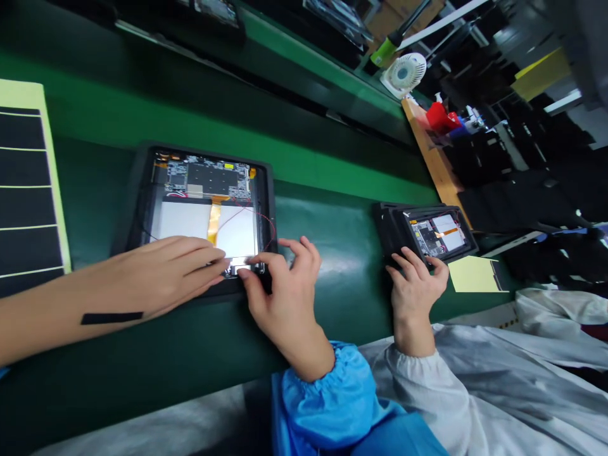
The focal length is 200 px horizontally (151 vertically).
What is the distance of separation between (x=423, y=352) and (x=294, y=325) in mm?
256

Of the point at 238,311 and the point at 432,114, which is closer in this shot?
the point at 238,311

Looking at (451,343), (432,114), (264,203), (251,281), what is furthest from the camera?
(432,114)

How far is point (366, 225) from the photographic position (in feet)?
1.287

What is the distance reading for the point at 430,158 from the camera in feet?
2.082

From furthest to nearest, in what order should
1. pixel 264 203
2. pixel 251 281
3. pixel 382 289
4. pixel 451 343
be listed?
pixel 451 343 > pixel 382 289 > pixel 264 203 > pixel 251 281

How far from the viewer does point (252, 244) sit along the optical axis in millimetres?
261

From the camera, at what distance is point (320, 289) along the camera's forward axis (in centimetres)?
30.6

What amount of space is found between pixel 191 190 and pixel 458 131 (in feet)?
3.670

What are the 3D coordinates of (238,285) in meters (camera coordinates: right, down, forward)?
(-0.077, 0.091, 0.246)

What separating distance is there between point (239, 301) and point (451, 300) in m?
0.470

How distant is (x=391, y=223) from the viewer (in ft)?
1.240

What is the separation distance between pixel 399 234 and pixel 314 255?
0.215 metres

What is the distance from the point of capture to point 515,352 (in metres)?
0.394

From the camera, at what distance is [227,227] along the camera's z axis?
0.815 feet

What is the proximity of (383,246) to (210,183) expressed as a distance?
1.107ft

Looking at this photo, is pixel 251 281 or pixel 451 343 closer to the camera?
pixel 251 281

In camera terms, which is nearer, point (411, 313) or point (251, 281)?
point (251, 281)

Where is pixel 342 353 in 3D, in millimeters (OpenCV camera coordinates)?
(47, 200, 238)

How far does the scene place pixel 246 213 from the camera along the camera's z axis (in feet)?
0.872

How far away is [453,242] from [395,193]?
0.202 m

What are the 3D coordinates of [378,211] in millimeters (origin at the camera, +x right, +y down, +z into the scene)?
(158, -47, 401)

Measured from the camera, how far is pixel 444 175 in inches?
23.31
